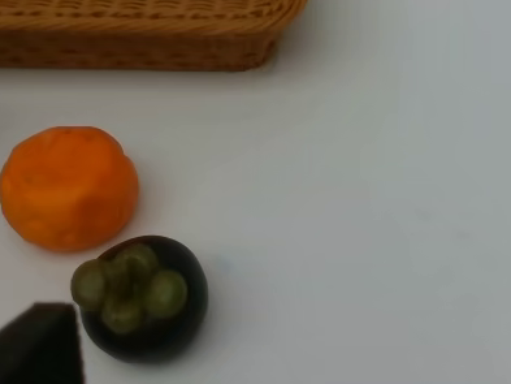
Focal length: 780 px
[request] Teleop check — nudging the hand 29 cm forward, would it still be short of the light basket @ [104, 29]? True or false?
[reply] true
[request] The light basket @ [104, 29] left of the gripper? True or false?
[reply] true
